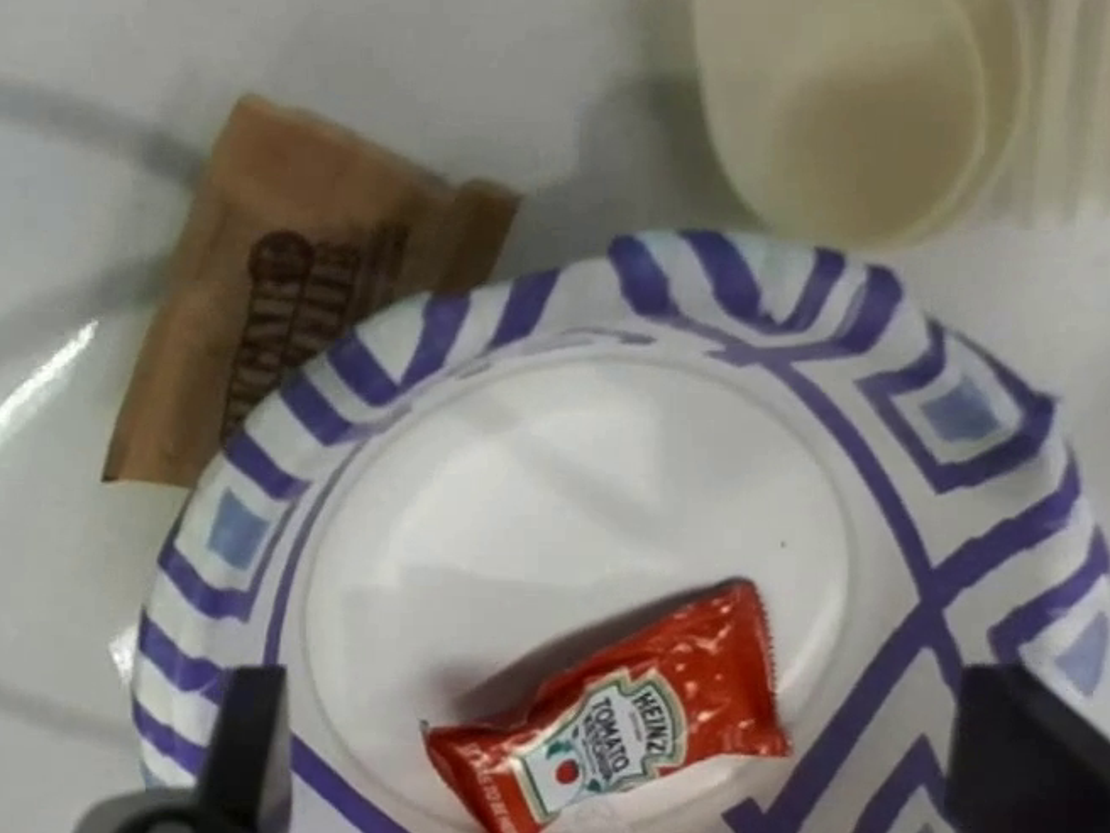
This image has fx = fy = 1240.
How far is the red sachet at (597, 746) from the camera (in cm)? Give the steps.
Actual size ≈ 6.6 cm
Edges: (468, 810), (772, 661)
Size in pixels = √((772 - 468)² + (810 - 661)²) = 339 px
Distance from the camera = focal length × actual size / size in pixels = 1240 × 6.6 / 339 = 24.1 cm
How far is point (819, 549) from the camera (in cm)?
23.3
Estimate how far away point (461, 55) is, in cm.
18.3
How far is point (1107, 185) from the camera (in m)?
0.191
